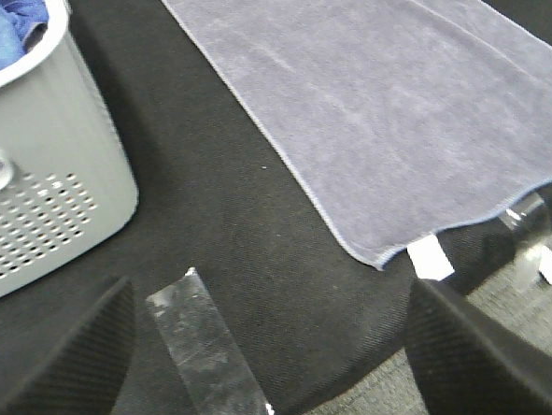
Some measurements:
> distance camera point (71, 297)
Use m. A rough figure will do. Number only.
0.37
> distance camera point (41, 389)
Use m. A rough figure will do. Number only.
0.07
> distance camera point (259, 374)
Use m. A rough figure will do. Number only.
0.34
